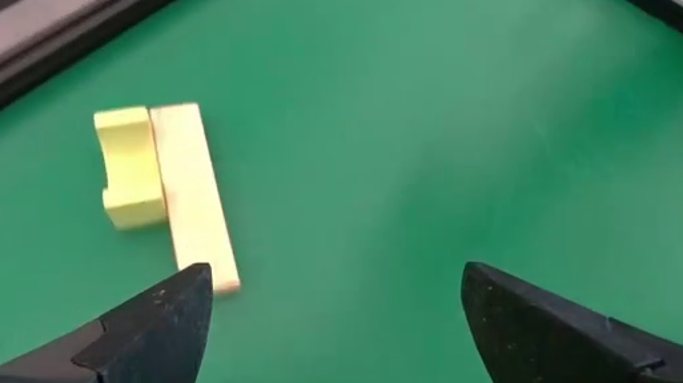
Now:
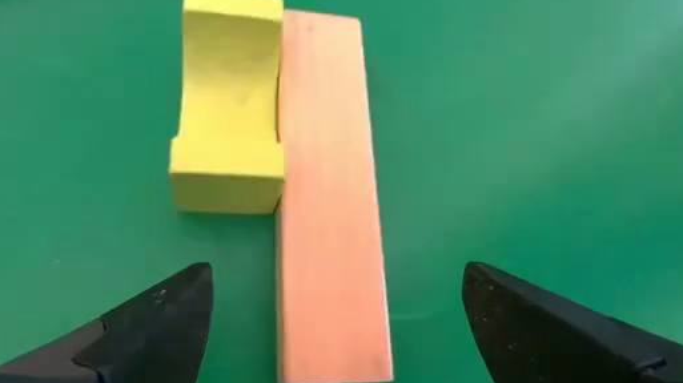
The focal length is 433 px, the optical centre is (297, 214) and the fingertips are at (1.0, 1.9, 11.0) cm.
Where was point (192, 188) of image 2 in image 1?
[120, 214]
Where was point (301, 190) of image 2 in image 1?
[177, 204]
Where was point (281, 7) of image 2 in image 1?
[146, 112]
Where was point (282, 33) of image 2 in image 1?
[152, 123]
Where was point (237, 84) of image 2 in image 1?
[133, 156]
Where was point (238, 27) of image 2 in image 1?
[126, 128]
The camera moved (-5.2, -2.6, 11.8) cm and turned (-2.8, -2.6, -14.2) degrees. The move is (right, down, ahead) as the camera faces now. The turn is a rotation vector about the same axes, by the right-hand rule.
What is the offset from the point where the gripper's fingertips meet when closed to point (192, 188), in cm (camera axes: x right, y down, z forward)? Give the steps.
Same point in image 1: (120, 214)
Lens distortion: small
Without the rotation = (120, 214) rotated by (2.8, 2.6, 14.2) degrees = (150, 153)
Disparity in x = 150 - 192 = -42 px
Pixels from centre = 150 - 297 = -147 px
Depth = (focal length × move right - pixels from centre × move ahead) / disparity = (433 × (-5.2) - (-147) × 11.8) / (-42) = (-2251.6 - (-1734.6)) / (-42) = -517 / (-42) = 12.3 cm
Right of the camera = (x - centre x) × depth / focal length = (192 - 297) × 12.3 / 433 = -3.0 cm
Down from the camera = (y - centre y) × depth / focal length = (188 - 214) × 12.3 / 433 = -0.7 cm
From the fingertips = (right, down, depth) - fingertips = (-3.0, -0.7, 12.3) - (1.0, 1.9, 11.0) = (-4.0, -2.6, 1.3) cm
Would the fingertips close on that exact spot? no
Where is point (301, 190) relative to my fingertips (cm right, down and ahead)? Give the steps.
Same point in image 1: (177, 204)
Lens distortion: small
Without the rotation = (177, 204) rotated by (2.8, 2.6, 14.2) degrees = (206, 157)
Disparity in x = 206 - 301 = -95 px
Pixels from centre = 206 - 297 = -91 px
Depth = (focal length × move right - pixels from centre × move ahead) / disparity = (433 × (-5.2) - (-91) × 11.8) / (-95) = (-2251.6 - (-1073.8)) / (-95) = -1177.8 / (-95) = 12.4 cm
Right of the camera = (x - centre x) × depth / focal length = (301 - 297) × 12.4 / 433 = 0.1 cm
Down from the camera = (y - centre y) × depth / focal length = (190 - 214) × 12.4 / 433 = -0.7 cm
From the fingertips = (right, down, depth) - fingertips = (0.1, -0.7, 12.4) - (1.0, 1.9, 11.0) = (-0.9, -2.6, 1.4) cm
Would the fingertips close on that exact spot? no
